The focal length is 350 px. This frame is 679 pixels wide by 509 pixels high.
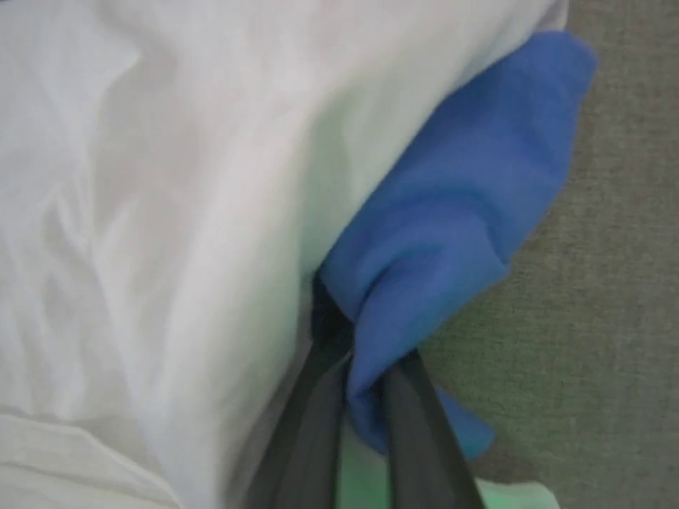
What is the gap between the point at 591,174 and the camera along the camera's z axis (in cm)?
9.8

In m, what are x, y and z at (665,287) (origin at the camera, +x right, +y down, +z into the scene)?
(0.097, 0.010, 0.095)

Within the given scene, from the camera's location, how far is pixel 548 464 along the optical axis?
102mm

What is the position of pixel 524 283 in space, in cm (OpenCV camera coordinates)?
(5.6, 0.9, 10.2)

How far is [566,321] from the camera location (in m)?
0.100

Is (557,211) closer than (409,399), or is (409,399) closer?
(409,399)

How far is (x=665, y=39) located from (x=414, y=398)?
131mm

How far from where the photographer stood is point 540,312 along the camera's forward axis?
101 mm

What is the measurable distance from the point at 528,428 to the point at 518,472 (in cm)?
1.5

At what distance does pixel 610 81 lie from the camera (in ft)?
0.322

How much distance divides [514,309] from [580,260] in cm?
2.4

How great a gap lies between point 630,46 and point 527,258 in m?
0.073

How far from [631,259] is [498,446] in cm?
7.0

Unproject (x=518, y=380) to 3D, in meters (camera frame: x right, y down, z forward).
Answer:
(0.055, 0.039, 0.102)

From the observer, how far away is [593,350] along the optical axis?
98 millimetres

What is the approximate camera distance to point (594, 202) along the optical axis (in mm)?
98

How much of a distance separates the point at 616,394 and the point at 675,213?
0.057m

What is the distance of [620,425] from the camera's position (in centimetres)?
9.7

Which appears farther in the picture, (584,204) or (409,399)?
(584,204)

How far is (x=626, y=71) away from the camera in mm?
97

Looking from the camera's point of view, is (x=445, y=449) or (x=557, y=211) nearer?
(x=445, y=449)
